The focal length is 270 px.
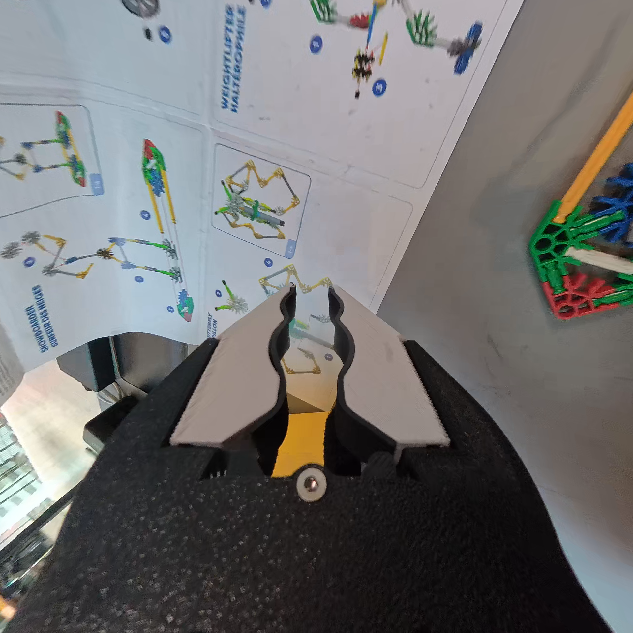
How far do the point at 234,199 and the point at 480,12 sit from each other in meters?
0.15

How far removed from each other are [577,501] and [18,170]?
0.40 metres

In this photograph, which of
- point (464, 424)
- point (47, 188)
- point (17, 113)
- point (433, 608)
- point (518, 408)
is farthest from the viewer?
point (518, 408)

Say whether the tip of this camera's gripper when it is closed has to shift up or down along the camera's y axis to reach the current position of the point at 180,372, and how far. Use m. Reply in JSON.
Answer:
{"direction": "down", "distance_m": 0.031}

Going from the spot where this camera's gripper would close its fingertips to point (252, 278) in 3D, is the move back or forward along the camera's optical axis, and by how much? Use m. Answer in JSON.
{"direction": "forward", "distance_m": 0.055}

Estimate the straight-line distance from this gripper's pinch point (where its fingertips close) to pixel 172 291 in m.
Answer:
0.15

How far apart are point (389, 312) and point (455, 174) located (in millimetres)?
86

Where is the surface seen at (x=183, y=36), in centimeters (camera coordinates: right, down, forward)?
(-7.4, -15.6, 14.8)

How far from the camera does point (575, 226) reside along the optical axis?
0.12 metres

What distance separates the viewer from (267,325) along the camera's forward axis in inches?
4.08

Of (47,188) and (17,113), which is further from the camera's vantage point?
(47,188)

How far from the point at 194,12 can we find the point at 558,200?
0.21m

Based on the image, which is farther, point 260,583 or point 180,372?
point 180,372

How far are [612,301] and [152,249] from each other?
0.30 metres

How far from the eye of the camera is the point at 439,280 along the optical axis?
16.2 centimetres

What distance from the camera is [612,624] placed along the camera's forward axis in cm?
22.7

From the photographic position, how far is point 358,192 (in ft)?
0.51

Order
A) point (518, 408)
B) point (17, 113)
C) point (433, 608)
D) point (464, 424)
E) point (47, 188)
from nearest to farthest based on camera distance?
1. point (433, 608)
2. point (464, 424)
3. point (17, 113)
4. point (47, 188)
5. point (518, 408)

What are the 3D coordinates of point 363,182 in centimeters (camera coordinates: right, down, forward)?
(2.7, -7.7, 15.3)

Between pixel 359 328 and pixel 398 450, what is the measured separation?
1.91 inches

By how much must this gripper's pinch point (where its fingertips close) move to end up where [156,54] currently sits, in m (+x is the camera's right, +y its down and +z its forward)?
(-0.092, -0.136, 0.000)

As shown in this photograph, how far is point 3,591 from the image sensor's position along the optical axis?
1.85 metres

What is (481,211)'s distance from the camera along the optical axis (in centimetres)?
13.9

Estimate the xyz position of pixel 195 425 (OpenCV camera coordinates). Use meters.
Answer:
(-0.030, 0.027, 0.067)

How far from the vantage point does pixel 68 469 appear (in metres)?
3.28

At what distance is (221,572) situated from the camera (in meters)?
0.04

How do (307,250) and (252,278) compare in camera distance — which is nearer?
(307,250)
